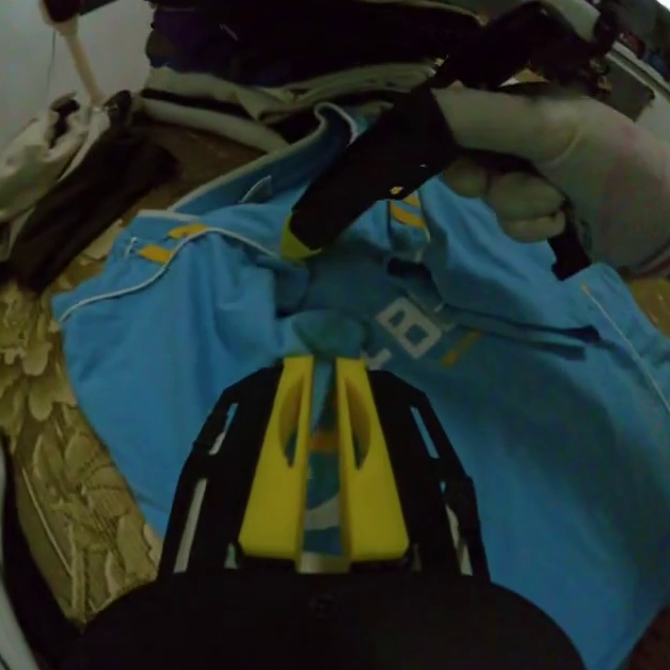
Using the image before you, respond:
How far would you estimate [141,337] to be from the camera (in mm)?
178

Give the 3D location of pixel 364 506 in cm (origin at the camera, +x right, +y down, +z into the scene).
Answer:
(0.8, 4.2, 6.6)

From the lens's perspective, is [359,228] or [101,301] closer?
[101,301]

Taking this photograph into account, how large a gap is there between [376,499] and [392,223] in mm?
240

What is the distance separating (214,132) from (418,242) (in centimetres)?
31.3

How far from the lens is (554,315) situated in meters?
0.224

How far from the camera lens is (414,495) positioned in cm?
6.9

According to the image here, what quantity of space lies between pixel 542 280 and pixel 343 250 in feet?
0.614

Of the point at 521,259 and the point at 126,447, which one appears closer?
the point at 126,447

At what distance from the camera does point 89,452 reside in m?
0.175

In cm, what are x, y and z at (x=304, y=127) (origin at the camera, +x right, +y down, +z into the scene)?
(-3.1, -22.2, 28.1)

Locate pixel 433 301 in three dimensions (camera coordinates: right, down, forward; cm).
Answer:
(7.5, -2.7, 22.4)

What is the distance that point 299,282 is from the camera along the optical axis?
21.8 centimetres

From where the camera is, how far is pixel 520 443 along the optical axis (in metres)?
0.190

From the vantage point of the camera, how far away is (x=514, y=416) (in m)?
0.198

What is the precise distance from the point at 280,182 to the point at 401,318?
172 millimetres

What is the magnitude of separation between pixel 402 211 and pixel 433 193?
0.154ft

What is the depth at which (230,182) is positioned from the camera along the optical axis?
0.245 metres

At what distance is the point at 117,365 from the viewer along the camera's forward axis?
0.170m

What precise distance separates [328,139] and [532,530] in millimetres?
377

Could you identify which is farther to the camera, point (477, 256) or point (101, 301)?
point (477, 256)
